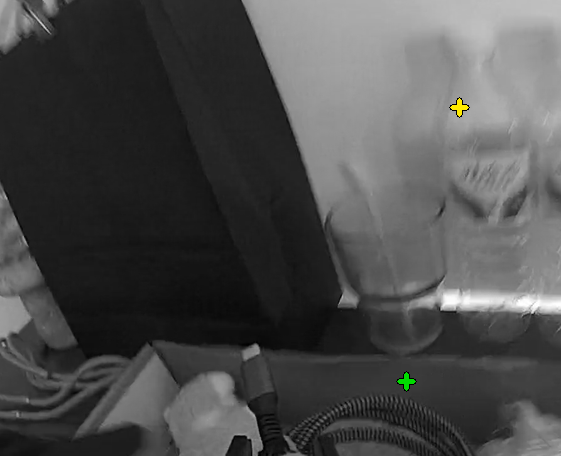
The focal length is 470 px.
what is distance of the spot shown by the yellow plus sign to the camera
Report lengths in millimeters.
279
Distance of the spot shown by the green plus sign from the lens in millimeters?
243
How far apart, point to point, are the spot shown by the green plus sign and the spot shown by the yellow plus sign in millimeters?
174
